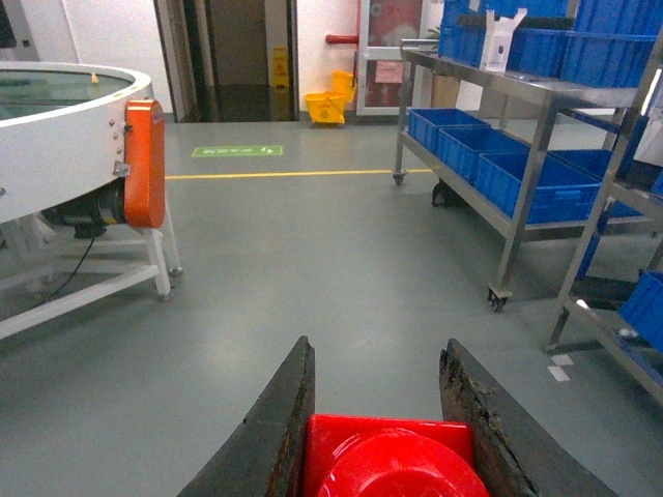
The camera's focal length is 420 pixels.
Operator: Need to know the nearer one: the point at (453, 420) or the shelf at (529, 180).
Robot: point at (453, 420)
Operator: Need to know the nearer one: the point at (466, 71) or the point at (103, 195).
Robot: point at (103, 195)
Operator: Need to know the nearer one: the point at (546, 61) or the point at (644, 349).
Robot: point at (644, 349)
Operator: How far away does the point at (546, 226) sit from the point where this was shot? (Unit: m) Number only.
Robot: 1.6
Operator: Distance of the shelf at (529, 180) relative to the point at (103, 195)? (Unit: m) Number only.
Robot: 1.5
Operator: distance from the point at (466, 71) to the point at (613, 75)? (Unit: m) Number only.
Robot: 0.6
